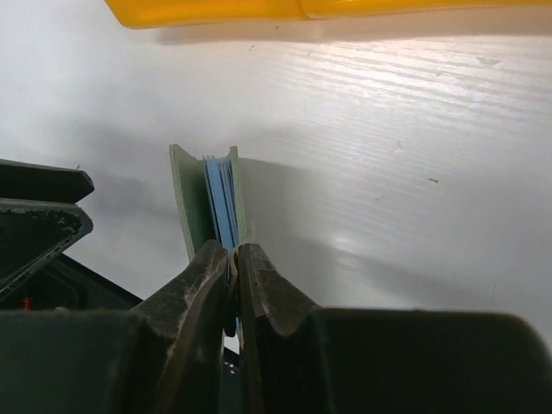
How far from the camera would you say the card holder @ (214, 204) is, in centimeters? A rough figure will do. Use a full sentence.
In camera coordinates, the card holder @ (214, 204) has a depth of 17 cm.
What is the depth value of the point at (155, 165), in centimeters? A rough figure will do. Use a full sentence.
Measured from the camera, the point at (155, 165) is 26 cm away.
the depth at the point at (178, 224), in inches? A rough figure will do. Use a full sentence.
The distance between the lens and the point at (178, 224) is 10 in.
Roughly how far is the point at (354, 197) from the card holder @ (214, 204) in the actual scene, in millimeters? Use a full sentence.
The segment joining the point at (354, 197) and the card holder @ (214, 204) has a length of 78 mm.
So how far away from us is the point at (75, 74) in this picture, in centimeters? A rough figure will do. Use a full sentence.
The depth of the point at (75, 74) is 29 cm.
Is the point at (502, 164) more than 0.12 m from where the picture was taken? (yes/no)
yes
